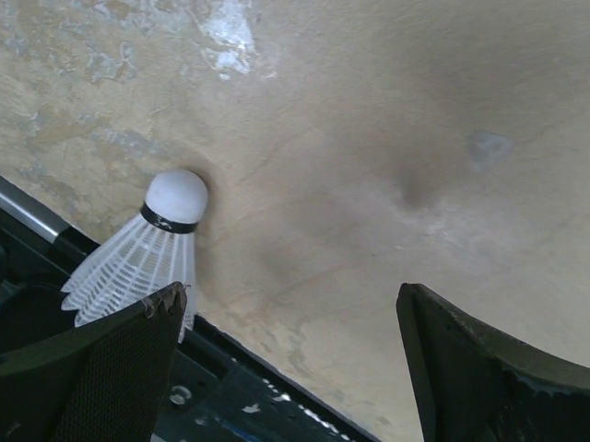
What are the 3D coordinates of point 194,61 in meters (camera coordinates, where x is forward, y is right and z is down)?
(0.165, -0.041, -0.065)

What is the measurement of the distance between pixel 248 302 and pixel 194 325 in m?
0.045

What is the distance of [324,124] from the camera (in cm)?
16.4

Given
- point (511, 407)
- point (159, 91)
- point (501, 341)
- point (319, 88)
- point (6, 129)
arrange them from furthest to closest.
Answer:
point (6, 129), point (159, 91), point (319, 88), point (501, 341), point (511, 407)

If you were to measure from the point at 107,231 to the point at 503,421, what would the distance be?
0.712 ft

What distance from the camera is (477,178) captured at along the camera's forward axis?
0.156 metres

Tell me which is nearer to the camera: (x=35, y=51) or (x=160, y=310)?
(x=160, y=310)

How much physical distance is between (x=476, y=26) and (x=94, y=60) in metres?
0.156

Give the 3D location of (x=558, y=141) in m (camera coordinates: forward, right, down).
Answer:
(0.141, 0.098, -0.030)

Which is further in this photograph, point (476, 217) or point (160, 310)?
point (476, 217)

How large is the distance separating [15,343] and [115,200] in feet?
0.288

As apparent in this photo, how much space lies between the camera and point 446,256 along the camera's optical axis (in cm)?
17.8

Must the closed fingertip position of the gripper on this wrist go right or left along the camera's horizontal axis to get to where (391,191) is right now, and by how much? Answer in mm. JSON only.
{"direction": "right", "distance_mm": 40}

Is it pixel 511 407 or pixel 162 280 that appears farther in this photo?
pixel 162 280

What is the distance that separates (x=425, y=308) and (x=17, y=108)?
0.212 meters

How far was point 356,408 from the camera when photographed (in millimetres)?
250

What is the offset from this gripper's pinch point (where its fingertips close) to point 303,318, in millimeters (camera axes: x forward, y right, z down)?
(74, 3, 28)

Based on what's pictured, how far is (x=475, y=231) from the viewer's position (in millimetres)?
168

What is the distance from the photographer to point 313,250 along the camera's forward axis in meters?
0.197

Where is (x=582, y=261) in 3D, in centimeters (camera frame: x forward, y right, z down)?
(16.1, 12.3, 1.7)

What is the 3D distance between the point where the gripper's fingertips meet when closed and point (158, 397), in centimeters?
5.8

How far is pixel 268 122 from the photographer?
0.170 m

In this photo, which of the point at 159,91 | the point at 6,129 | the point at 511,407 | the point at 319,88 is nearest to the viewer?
the point at 511,407

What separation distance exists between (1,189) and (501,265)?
0.879 feet

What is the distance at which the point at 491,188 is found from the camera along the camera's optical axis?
0.514 feet

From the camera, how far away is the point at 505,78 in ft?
0.447

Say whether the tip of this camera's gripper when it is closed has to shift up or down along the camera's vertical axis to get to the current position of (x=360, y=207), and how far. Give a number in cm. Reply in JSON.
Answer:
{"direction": "up", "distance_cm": 3.2}
